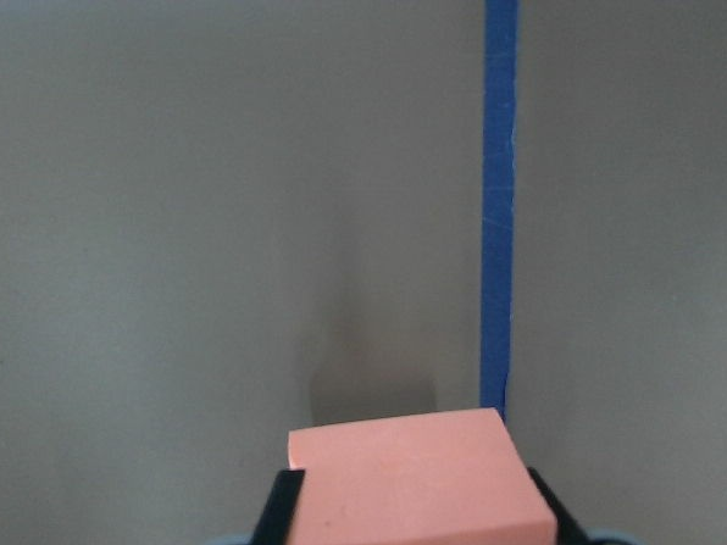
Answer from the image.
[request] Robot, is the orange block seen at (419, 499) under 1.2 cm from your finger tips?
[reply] No
